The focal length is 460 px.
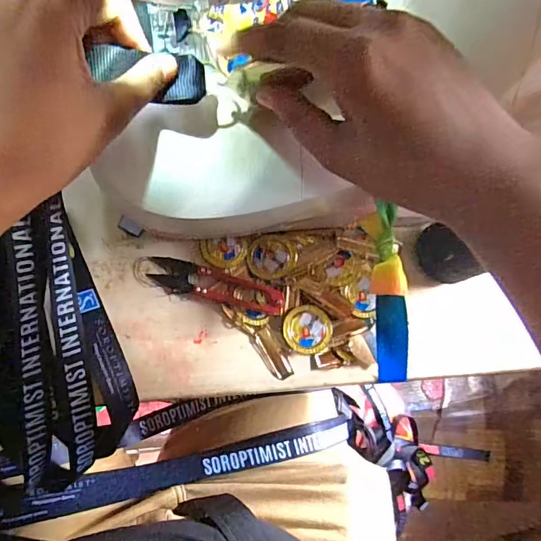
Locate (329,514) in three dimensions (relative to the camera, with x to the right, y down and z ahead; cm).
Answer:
(5.3, 23.5, 44.0)

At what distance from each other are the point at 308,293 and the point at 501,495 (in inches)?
39.30

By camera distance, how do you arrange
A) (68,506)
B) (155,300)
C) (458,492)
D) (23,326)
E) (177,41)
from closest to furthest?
(23,326)
(177,41)
(155,300)
(68,506)
(458,492)

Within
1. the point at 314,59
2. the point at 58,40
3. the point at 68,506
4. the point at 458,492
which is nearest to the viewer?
the point at 58,40

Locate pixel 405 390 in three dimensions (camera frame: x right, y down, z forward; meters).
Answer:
(0.295, 0.282, 1.125)

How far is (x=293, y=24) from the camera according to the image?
228 mm

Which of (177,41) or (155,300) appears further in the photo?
(155,300)

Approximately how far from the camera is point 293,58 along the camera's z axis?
0.765ft

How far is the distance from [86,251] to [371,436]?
74.1 cm

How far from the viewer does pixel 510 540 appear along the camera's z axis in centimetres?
106.2

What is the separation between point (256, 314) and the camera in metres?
0.362

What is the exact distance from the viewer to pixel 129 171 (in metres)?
0.276

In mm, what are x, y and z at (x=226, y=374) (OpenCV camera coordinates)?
(-36, 80, 346)

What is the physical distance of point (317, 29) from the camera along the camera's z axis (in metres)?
0.224

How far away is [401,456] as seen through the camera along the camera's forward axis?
91.4cm

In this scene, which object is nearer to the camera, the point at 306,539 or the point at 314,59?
the point at 314,59

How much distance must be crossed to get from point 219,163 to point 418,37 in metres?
0.120

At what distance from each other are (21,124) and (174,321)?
0.183 metres

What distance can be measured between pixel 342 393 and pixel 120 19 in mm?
849

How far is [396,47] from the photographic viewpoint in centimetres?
22.0

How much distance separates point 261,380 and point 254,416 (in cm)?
12.8

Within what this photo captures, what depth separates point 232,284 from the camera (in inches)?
14.23

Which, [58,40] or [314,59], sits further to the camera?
[314,59]
